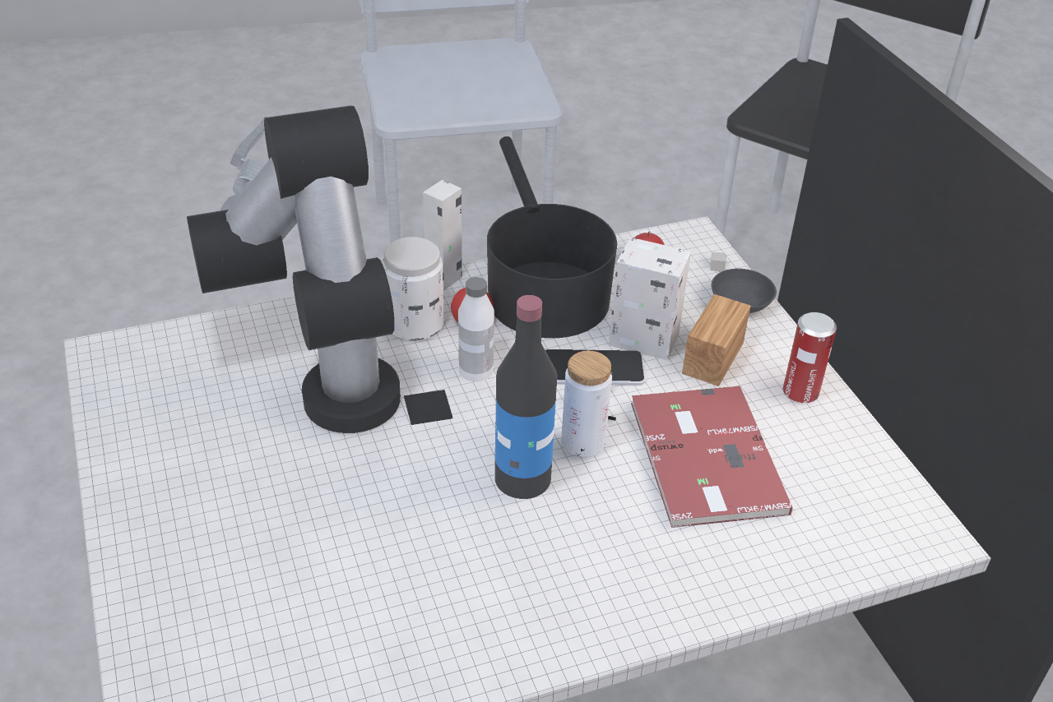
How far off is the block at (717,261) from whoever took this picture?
From the lens, the block at (717,261) is about 6.4 feet away.

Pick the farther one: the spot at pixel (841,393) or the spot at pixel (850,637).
Of the spot at pixel (841,393) and the spot at pixel (850,637), the camera is farther from the spot at pixel (850,637).

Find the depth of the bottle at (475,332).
From the viewpoint of this photo, the bottle at (475,332) is 5.5 feet away.

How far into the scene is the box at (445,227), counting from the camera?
From the look of it, the box at (445,227) is 6.0 feet from the camera.

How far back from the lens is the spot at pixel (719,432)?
The depth at the spot at pixel (719,432) is 5.4 feet.

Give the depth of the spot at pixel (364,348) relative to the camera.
Seen from the camera, the spot at pixel (364,348) lies at a depth of 5.2 feet.

